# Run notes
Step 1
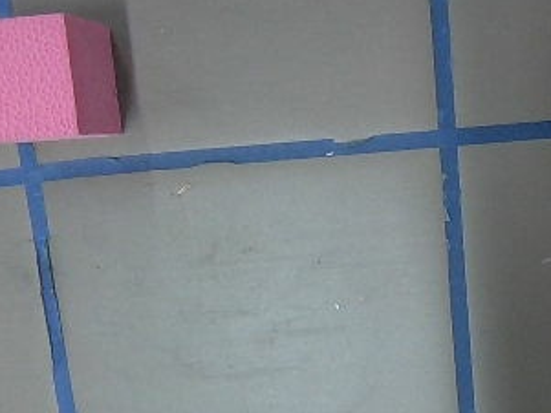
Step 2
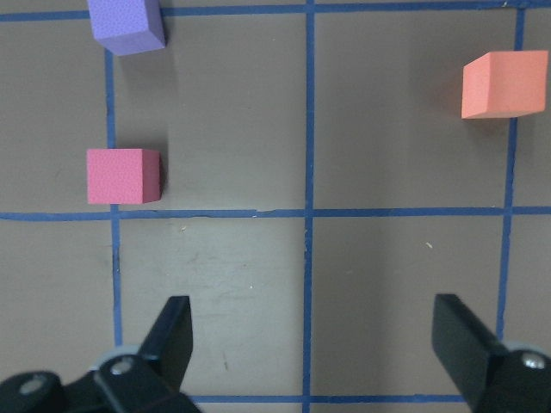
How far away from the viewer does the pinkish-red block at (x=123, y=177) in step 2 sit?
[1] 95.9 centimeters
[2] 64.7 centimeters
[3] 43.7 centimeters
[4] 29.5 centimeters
[3]

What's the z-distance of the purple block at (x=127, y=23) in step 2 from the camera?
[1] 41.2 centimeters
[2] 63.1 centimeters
[1]

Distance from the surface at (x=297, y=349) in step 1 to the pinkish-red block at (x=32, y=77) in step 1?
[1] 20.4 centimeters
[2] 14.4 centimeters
[1]

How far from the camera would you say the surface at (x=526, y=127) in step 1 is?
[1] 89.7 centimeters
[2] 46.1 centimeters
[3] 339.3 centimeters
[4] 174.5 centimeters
[2]

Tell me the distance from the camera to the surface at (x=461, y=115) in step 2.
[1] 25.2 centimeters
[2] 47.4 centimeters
[2]

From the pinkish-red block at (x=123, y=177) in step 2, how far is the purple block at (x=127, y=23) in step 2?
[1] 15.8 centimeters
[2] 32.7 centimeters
[1]

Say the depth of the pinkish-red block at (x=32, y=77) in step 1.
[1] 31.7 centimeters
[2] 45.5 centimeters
[2]

